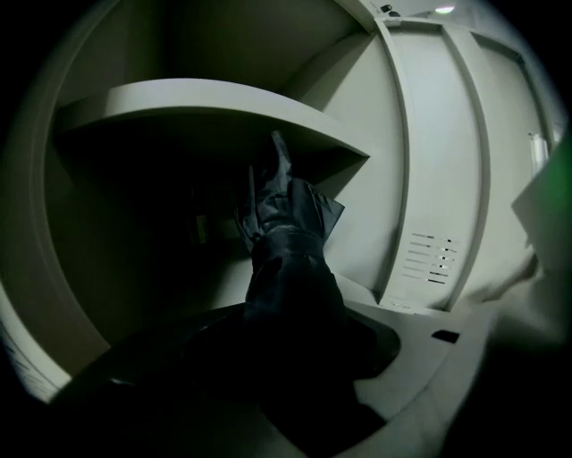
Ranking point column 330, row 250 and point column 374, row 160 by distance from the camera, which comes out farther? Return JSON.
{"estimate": "point column 330, row 250"}

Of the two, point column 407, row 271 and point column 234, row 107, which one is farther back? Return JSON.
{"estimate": "point column 407, row 271"}

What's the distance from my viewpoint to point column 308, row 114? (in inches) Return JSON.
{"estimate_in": 3.4}

